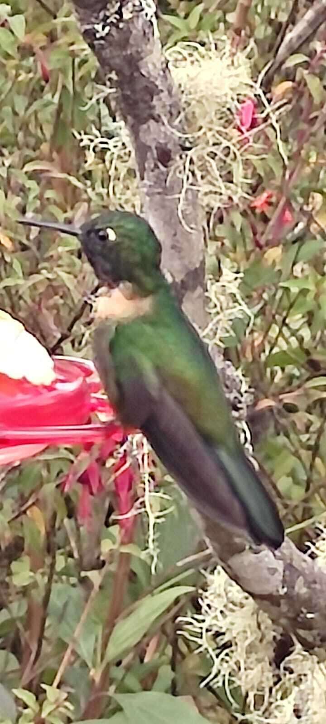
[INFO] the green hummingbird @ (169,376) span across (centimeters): 2.8
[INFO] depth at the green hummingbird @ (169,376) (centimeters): 47.4
